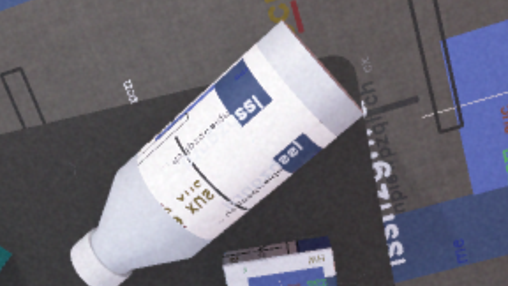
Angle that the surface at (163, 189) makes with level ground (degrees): 24°
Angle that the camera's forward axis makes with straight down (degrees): 17°
